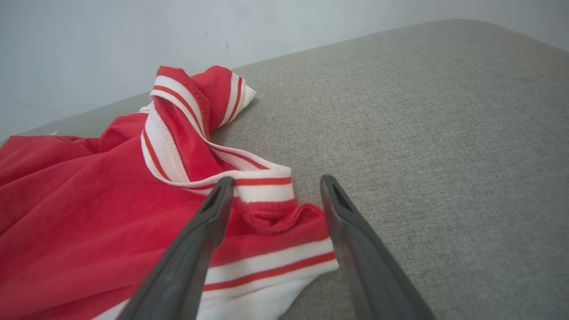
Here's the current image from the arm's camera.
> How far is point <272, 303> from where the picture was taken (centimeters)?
9.9 cm
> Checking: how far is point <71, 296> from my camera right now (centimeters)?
10.5 cm
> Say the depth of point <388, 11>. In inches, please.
16.5 in
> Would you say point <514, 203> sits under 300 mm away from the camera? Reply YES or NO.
YES
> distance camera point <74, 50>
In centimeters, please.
42.7 cm
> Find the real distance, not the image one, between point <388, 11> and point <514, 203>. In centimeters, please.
45.1 cm
